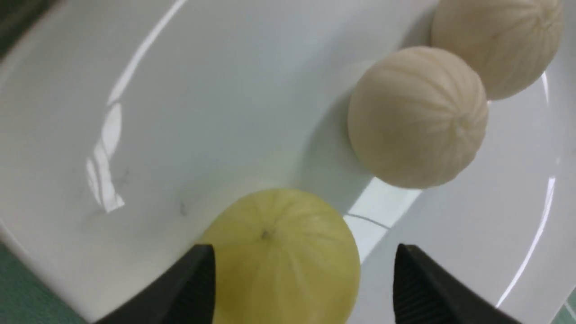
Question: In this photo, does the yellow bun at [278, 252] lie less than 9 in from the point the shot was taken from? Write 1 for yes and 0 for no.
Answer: 1

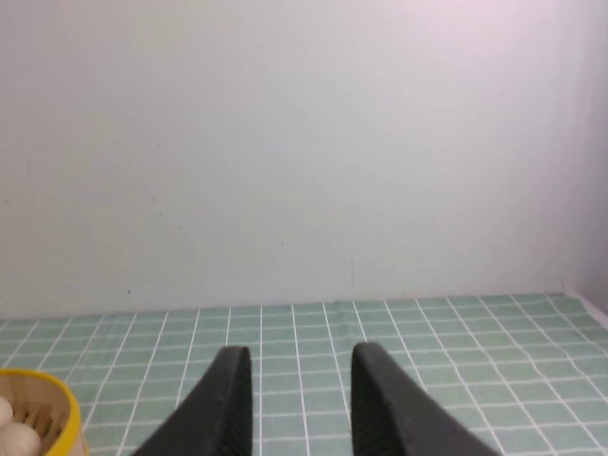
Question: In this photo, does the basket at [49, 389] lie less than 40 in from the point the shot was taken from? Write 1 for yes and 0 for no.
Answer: 1

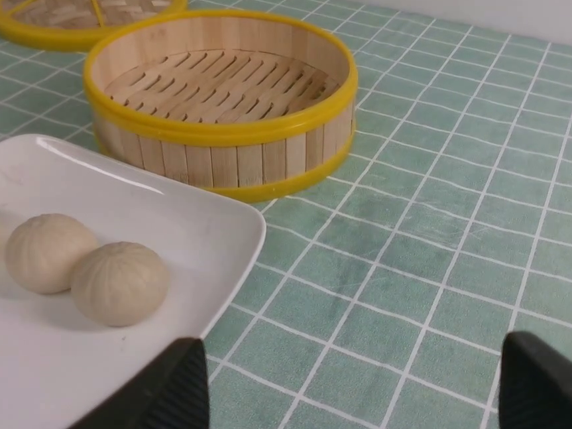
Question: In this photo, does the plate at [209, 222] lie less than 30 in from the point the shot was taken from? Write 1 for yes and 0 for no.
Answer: 1

